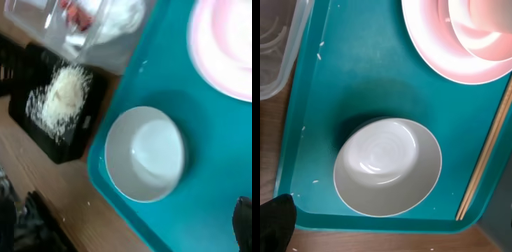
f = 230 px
Is it more than 200 millimeters from the camera to point (480, 208)? Write 1 for yes and 0 for no.
Answer: 1
Is it more than 130 millimeters from the camera to the bowl at (387, 166)? Write 1 for yes and 0 for no.
Answer: 1
Is it more than 550 millimeters from the camera to point (429, 68)? Write 1 for yes and 0 for no.
Answer: 0
Is it more than 200 millimeters from the camera to point (345, 66)? Write 1 for yes and 0 for no.
Answer: 1
